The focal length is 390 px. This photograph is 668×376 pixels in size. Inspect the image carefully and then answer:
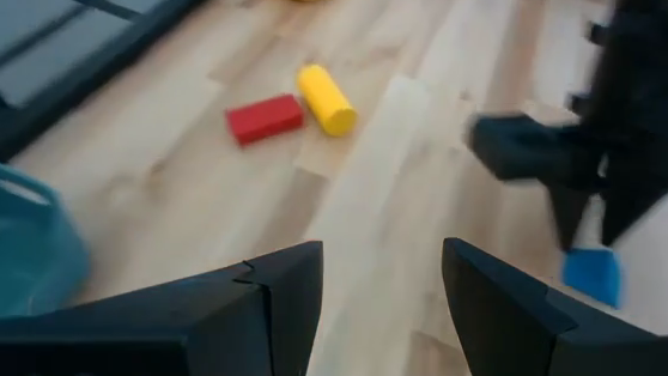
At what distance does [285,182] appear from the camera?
0.301 meters

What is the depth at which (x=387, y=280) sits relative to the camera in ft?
0.853

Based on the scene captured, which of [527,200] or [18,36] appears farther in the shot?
[18,36]

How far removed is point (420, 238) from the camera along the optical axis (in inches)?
11.00

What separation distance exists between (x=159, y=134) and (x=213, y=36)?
137 millimetres

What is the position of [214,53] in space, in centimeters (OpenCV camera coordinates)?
(-11.7, -13.3, 38.5)

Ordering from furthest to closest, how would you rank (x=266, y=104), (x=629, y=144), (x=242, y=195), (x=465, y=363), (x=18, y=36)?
(x=18, y=36) → (x=266, y=104) → (x=242, y=195) → (x=465, y=363) → (x=629, y=144)

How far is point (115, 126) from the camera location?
0.324 m

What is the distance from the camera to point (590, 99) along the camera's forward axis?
211 millimetres

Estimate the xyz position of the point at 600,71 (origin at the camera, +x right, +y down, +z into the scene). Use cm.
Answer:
(14.3, -6.3, 20.2)

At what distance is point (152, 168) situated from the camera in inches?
11.91

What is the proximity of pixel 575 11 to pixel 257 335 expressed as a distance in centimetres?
57.9

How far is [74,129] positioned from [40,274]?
5.02 inches

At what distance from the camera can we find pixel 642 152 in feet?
0.646

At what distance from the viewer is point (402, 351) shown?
23.5cm

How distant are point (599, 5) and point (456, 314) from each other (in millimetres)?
571

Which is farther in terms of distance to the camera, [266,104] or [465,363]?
[266,104]

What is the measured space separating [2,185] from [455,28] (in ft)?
1.415

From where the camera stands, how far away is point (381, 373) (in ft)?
0.744

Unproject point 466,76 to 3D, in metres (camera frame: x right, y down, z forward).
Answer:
(0.134, -0.113, 0.388)

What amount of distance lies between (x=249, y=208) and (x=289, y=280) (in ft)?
0.714

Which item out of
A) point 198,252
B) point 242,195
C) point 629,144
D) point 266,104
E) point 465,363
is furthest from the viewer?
point 266,104

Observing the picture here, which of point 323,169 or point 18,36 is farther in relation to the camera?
point 18,36
